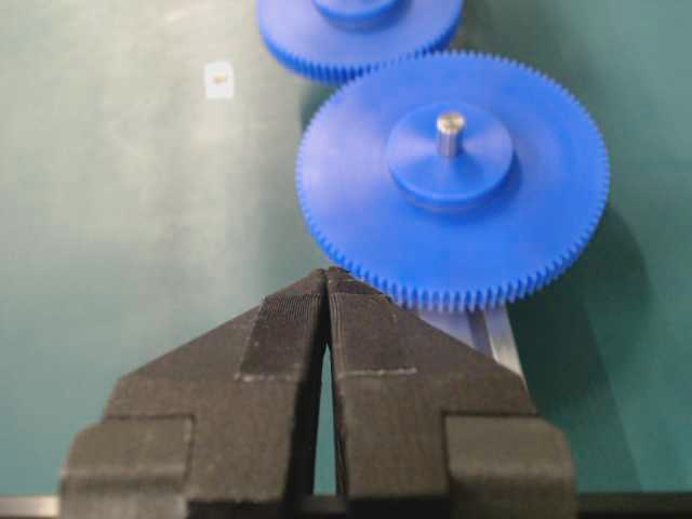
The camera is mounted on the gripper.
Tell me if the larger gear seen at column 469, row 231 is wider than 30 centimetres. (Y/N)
N.
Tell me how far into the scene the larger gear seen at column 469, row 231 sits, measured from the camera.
Approx. 12.8 inches.
